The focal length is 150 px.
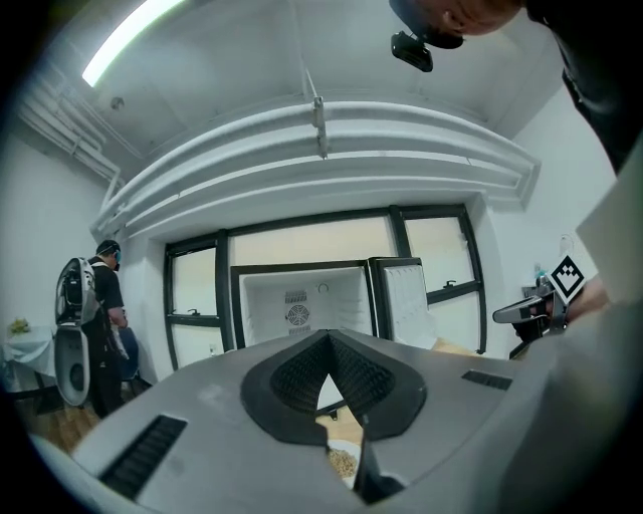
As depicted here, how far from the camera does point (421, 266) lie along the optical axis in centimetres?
67.1

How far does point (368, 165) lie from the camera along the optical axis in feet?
3.429

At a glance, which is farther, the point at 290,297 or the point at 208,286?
the point at 208,286

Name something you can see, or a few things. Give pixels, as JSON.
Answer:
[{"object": "yellowish plate", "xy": [344, 462]}]

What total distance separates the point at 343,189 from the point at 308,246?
563 millimetres

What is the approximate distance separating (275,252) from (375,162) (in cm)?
112.3

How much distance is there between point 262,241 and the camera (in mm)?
1362

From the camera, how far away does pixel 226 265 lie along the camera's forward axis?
1.307 meters

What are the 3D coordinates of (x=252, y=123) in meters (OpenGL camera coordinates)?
(-0.374, 0.698, -0.601)

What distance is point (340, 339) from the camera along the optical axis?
0.308 feet

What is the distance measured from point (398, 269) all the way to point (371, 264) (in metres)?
0.152

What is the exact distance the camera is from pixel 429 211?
1.278 meters

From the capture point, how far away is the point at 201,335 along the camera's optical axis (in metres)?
1.192

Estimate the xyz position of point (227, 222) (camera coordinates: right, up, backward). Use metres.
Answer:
(-0.886, 0.315, -1.242)

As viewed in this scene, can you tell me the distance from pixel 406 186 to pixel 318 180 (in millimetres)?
695

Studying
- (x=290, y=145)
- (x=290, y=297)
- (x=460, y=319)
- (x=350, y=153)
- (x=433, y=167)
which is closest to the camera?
(x=290, y=297)

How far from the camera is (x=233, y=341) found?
3.894 feet

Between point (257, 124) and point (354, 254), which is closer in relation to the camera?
point (257, 124)
